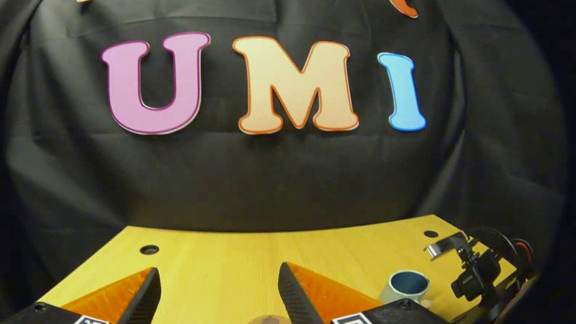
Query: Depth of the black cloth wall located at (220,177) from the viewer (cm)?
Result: 60.8 centimeters
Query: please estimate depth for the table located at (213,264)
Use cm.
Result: 47.3 centimeters
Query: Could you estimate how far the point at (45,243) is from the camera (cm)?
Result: 43.8 centimeters
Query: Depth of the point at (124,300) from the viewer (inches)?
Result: 3.0 inches
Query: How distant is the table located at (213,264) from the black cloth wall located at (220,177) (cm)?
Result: 26.3 centimeters
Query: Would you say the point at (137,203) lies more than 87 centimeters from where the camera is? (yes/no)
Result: no
